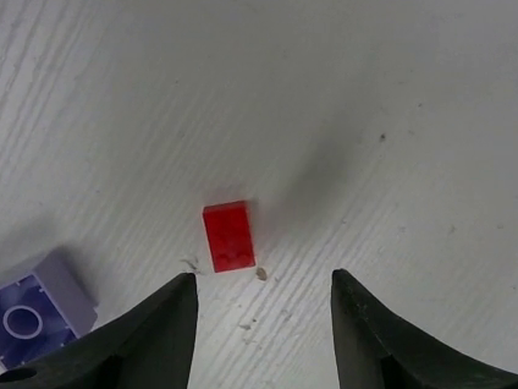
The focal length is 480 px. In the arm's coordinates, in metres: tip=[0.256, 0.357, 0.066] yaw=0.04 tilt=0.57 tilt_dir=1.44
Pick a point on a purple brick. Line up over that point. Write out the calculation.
Purple brick: pixel (32, 311)
Where the gripper would land: (256, 244)
Error right in the picture ≈ -0.080 m
Error up in the picture ≈ -0.016 m
Picture right, in the arm's axes = (cos(yaw), sin(yaw)) = (cos(0.04), sin(0.04)) = (0.999, 0.040)
Picture up, in the arm's axes = (-sin(yaw), cos(yaw)) = (-0.040, 0.999)
Move = error right × picture right + error up × picture up = -0.080 × (0.999, 0.040) + (-0.016) × (-0.040, 0.999) = (-0.079, -0.019) m
New position = tip + move = (0.256, 0.357) + (-0.079, -0.019) = (0.177, 0.338) m
Length of the move = √((-0.079)² + (-0.019)²) = 0.081 m
Lined up before the move (within 0.02 m)? 0.081 ≥ 0.02, so no
